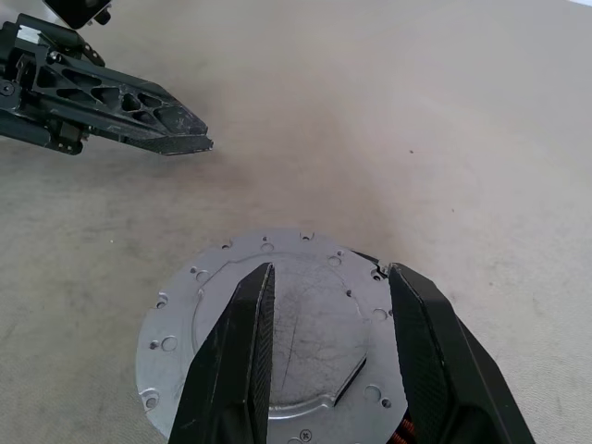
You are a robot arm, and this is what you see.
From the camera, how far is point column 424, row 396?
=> About 7 cm.
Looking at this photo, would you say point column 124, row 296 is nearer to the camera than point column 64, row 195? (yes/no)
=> yes
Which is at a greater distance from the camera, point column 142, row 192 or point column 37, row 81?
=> The more distant is point column 142, row 192.
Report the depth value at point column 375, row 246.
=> It's about 17 cm away.
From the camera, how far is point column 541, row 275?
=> Roughly 17 cm.
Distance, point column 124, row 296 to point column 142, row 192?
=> Around 6 cm.
